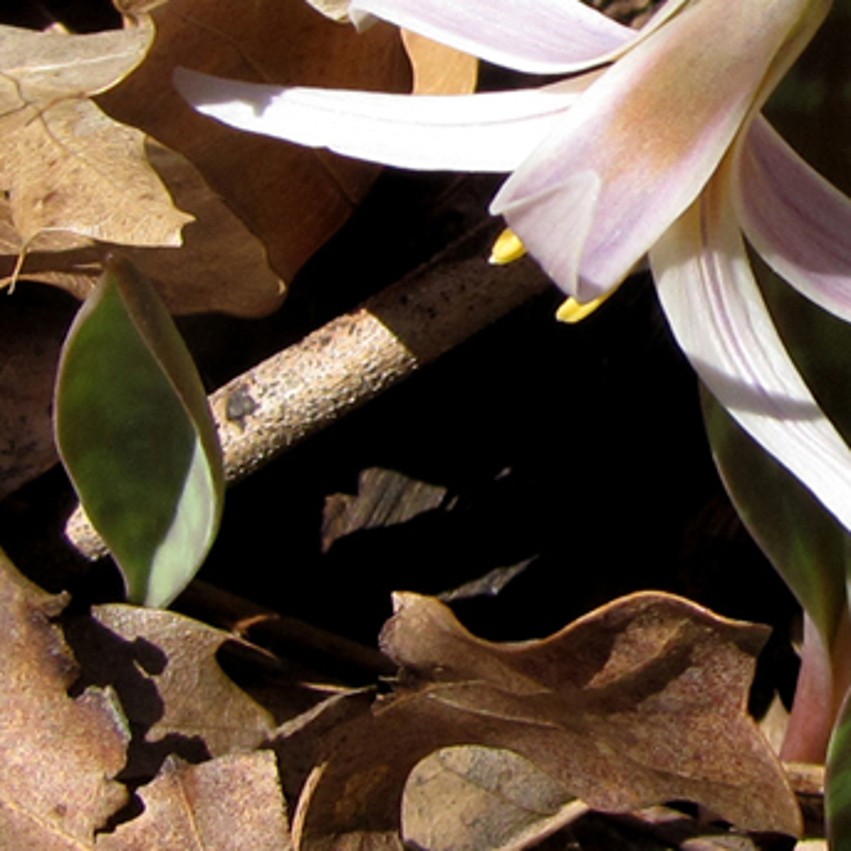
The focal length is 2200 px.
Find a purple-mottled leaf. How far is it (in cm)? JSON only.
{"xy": [827, 90], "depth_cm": 20.8}
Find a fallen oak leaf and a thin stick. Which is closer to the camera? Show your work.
Fallen oak leaf: at (557, 713), depth ≈ 20.8 cm
Thin stick: at (354, 357), depth ≈ 24.1 cm
Depths: 20.8 < 24.1
Closer: fallen oak leaf
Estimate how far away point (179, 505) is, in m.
0.220
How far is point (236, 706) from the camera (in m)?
0.228
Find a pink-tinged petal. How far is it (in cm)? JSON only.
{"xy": [765, 374], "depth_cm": 19.3}
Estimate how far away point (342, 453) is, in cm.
26.0
